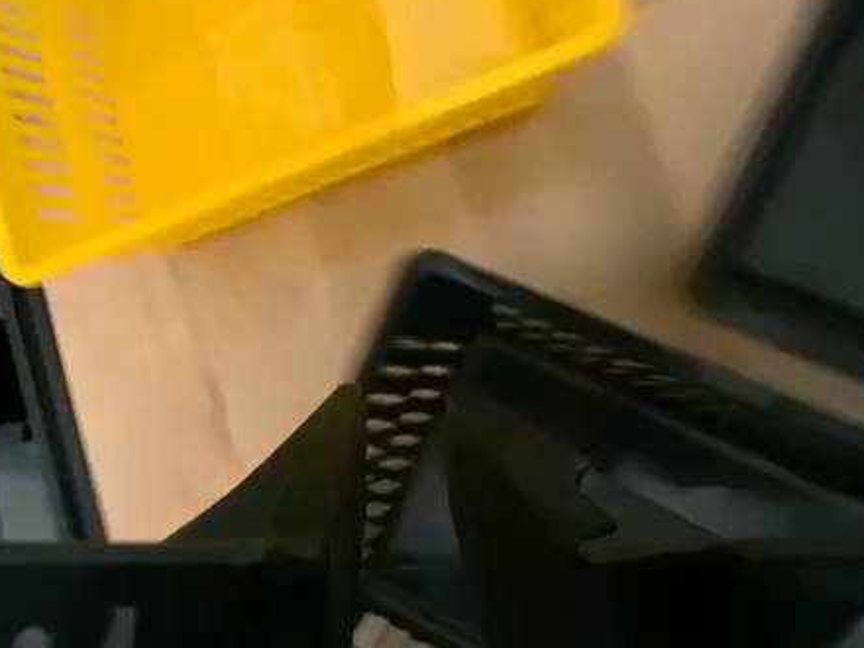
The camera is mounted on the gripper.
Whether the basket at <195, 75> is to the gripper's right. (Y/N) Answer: N
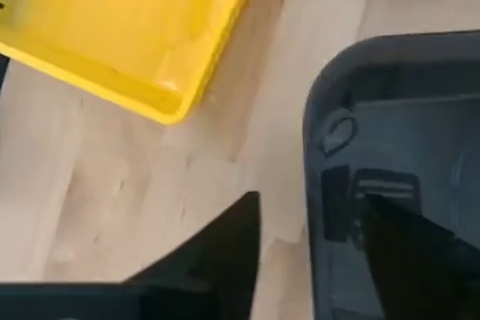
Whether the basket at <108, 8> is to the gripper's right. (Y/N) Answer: N
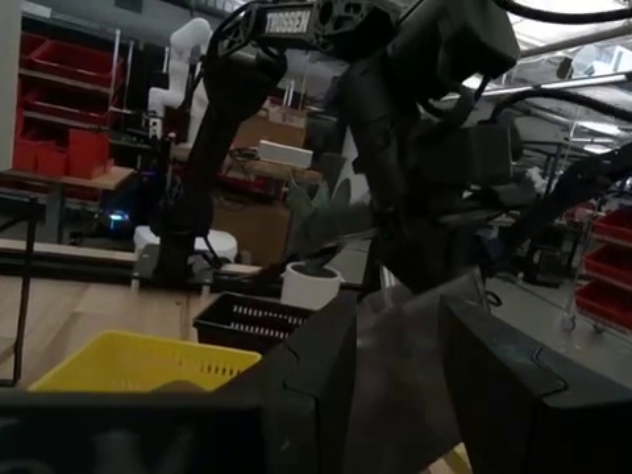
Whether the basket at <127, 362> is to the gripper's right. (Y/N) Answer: N
